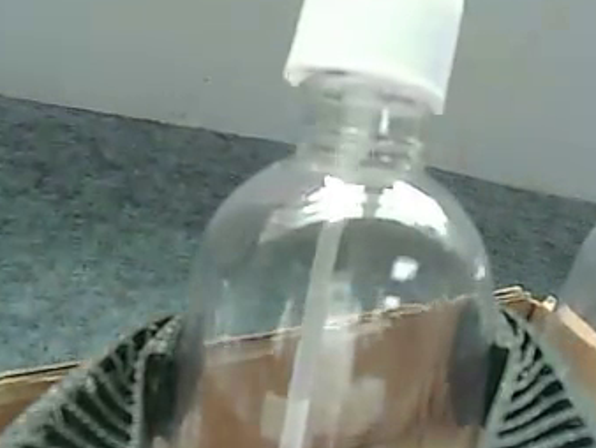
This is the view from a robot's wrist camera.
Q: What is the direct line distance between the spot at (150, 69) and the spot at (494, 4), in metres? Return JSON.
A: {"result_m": 0.149}
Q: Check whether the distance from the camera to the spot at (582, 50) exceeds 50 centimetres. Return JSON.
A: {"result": false}
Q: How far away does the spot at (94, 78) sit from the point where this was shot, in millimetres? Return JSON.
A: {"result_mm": 325}
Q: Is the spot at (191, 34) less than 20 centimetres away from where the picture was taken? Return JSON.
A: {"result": false}
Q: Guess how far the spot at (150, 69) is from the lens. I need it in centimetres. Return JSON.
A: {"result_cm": 32.7}
